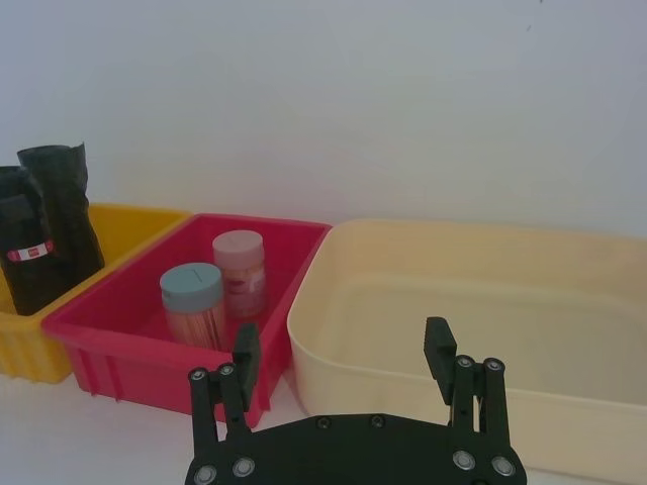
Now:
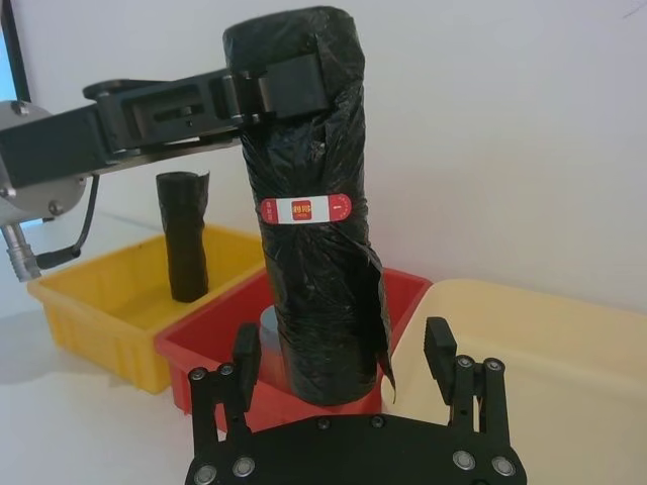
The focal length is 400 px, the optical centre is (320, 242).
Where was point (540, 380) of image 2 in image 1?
[435, 300]
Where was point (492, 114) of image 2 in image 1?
[368, 57]
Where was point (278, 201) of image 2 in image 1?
moved
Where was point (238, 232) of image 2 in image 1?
[125, 207]
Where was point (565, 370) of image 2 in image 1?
[456, 288]
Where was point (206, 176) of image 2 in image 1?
[81, 147]
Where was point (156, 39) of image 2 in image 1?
out of view
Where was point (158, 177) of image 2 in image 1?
[20, 153]
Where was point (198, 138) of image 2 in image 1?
moved
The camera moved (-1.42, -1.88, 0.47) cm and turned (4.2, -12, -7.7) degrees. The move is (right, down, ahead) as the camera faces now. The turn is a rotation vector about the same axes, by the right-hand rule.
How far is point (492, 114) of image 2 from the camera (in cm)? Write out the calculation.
Match in image 1: (368, 57)
Lens distortion: small
Corrected for the turn = (368, 57) rotated by (-4.2, 12, 7.7) degrees = (477, 96)
Parallax in y = 96 - 114 = -18 px
Pixels from centre = 96 - 242 = -146 px
Depth = (focal length * move down - pixels from centre * move ahead) / parallax = (400 * (-1.88) - (-146) * 0.47) / (-18) = (-752 - (-68.62)) / (-18) = -683.38 / (-18) = 38.0 cm
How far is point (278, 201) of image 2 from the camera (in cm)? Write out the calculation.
Match in image 1: it moved, so can't triangulate
Depth ≈ 14.5 cm
